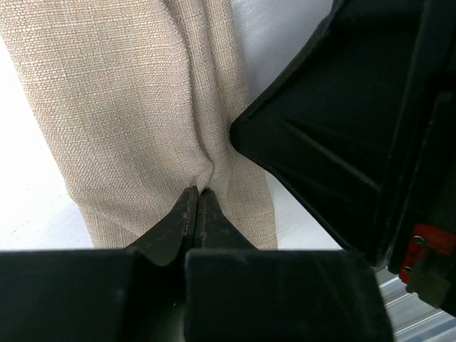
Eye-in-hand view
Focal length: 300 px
(1) What's the distance from the claw tips to the narrow layered strip near <117, 88>? Tell me briefly.
Solution: My estimate: 6.3 cm.
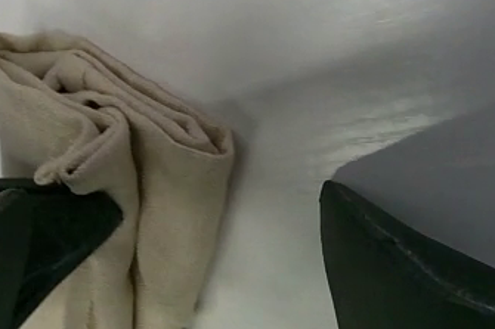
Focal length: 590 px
(2) What's the distance from the claw tips to the napkin near <164, 195>? Tell me briefly.
Solution: My estimate: 2.3 cm.
